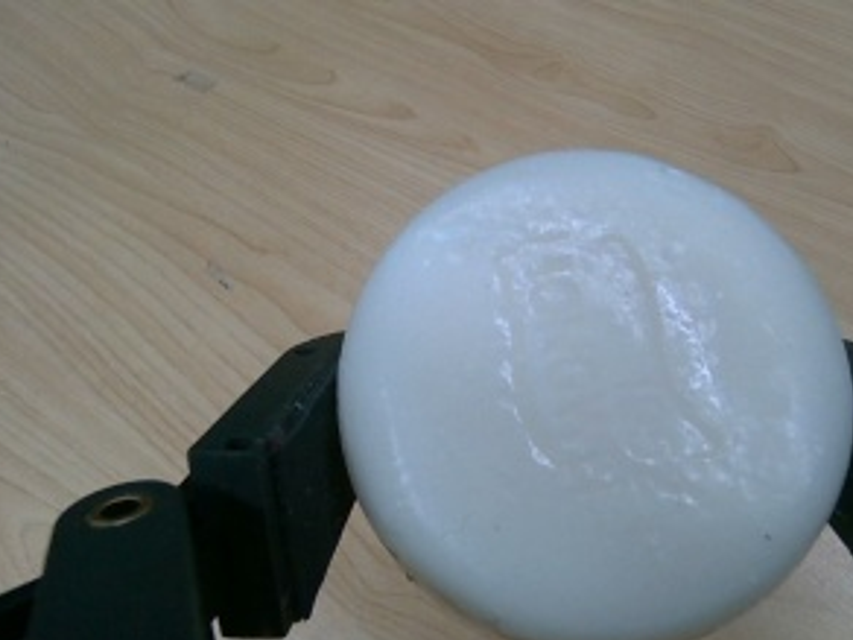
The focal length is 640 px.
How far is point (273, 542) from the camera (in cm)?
6.9
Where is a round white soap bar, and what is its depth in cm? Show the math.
Location: (597, 387)
Edges: (384, 261), (810, 545)
Size in pixels = √((810 − 384)² + (545 − 261)²) = 512 px
Physical size ≈ 6.0 cm
Depth = focal length × physical size ÷ size in pixels = 640 × 6.0 ÷ 512 = 7.5 cm
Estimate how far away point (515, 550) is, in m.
0.070
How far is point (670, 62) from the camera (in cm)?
30.4
